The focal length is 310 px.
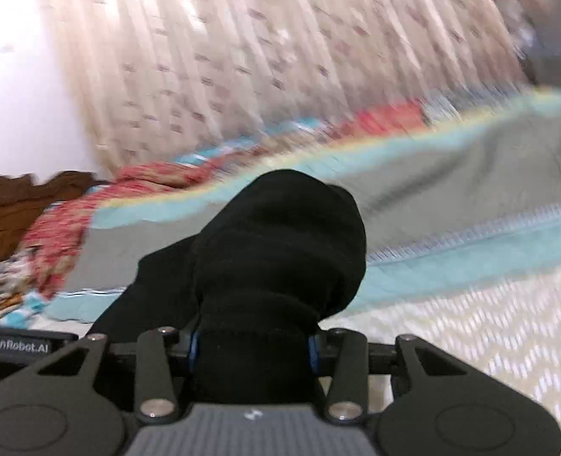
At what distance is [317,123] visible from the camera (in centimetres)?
108.5

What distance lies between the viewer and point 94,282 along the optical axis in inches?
28.45

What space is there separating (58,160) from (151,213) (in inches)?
35.03

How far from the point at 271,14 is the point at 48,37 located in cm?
127.2

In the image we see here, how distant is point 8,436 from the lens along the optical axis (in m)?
0.032

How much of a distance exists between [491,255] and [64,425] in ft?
1.468

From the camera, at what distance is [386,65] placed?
1049mm

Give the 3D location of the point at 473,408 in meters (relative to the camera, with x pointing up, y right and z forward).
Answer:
(-0.037, 0.042, 0.050)

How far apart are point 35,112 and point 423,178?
167.3cm

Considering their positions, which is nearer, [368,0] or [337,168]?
[337,168]

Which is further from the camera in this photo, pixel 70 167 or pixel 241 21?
pixel 70 167

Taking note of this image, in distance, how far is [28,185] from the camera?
3.473 feet

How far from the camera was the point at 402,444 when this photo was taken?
0.044 m

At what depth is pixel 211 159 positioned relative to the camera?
1230 millimetres

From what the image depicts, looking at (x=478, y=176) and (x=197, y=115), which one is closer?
(x=478, y=176)

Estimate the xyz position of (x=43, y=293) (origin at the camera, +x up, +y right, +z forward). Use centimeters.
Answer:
(-19.1, -71.0, 75.5)

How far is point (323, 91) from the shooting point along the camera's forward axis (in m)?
1.161
